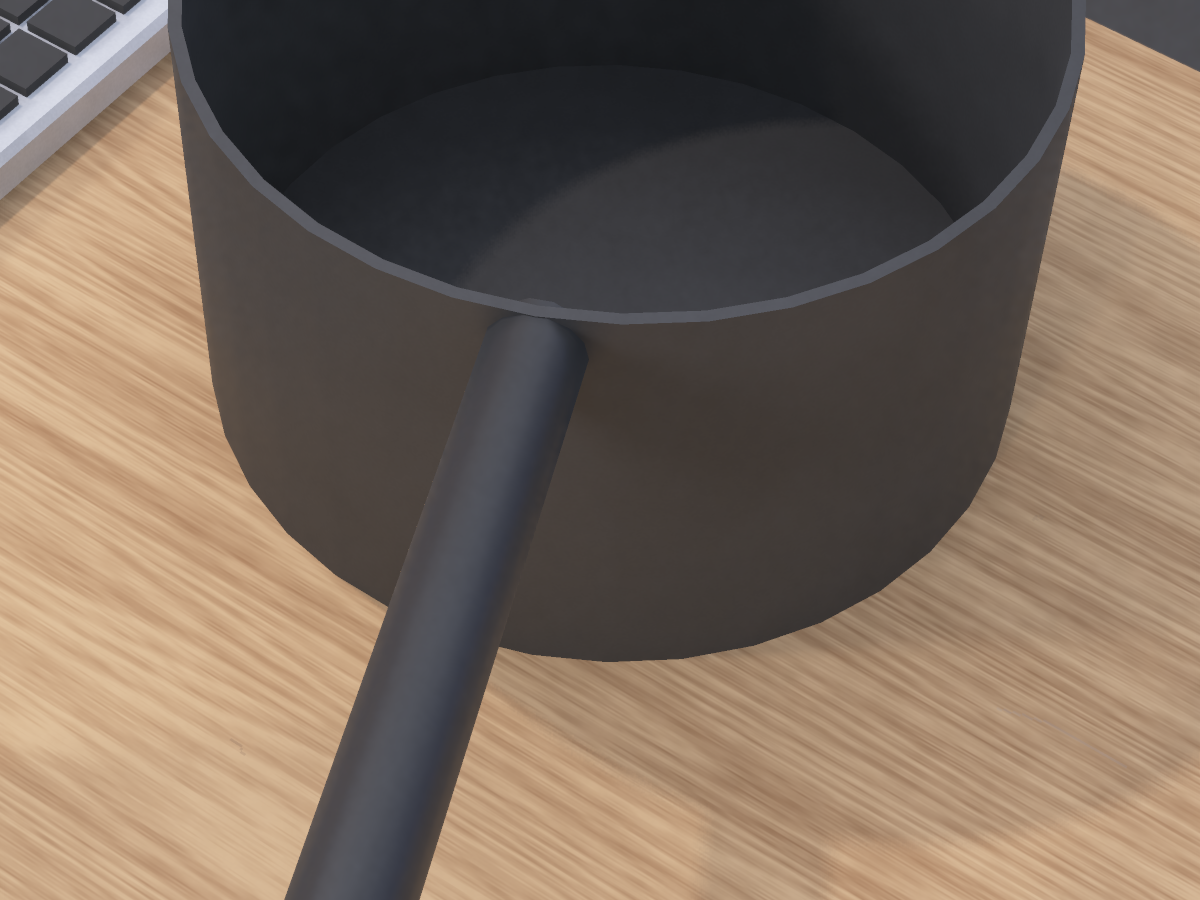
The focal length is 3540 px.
(1) Does the pot at x=666, y=415 appear deeper in the image than the point at x=453, y=134? Reply YES or NO.
Solution: NO
(2) How far does the camera sit from the point at x=380, y=809?
Solution: 23.5 inches
(3) Please report the distance between the lens and the point at x=335, y=393.
Solution: 29.8 inches
(4) Give me the range from the camera to the point at x=1077, y=687.
Solution: 31.3 inches
(5) the point at x=267, y=368 further than 46 inches from cam
Reply YES or NO.
Solution: NO
